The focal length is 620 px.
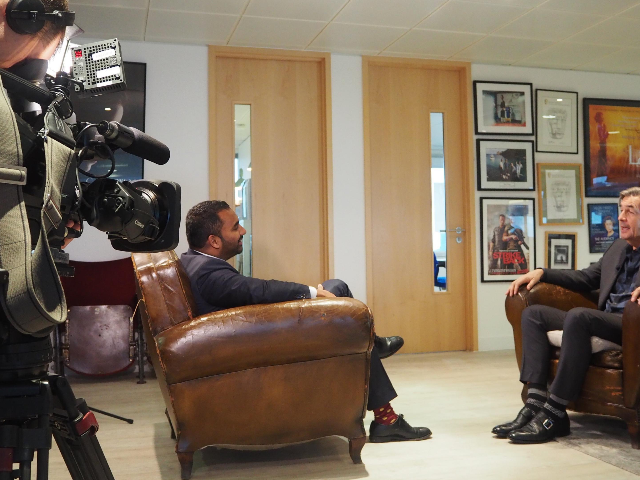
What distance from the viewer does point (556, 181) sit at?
569 cm

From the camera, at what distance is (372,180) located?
5314mm

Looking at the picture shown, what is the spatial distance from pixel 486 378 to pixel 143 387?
7.43ft

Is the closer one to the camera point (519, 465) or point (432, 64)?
point (519, 465)

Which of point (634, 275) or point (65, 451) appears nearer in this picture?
point (65, 451)

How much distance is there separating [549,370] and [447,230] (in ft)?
8.71

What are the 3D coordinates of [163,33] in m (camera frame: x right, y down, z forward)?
(-1.18, -1.56, 4.69)

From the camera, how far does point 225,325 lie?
90.2 inches

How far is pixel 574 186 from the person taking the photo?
5.74 m

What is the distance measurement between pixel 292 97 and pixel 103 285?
2.15 m

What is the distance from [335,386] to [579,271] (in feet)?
5.46

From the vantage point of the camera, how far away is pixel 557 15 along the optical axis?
4410 millimetres

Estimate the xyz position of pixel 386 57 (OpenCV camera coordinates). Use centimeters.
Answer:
(57, -158, 533)

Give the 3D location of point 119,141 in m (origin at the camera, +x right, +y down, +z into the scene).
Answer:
(-0.32, -0.16, 1.01)

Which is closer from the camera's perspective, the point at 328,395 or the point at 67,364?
the point at 328,395

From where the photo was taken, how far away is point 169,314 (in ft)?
7.79

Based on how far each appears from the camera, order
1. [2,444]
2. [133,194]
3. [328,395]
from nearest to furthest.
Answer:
[2,444], [133,194], [328,395]

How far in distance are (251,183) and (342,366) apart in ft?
9.71

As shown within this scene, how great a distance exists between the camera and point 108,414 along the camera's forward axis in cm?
303

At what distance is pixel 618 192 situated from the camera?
5.87 metres

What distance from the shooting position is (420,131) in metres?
5.45

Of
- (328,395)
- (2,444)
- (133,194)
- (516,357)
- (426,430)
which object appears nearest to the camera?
(2,444)

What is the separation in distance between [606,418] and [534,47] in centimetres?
323
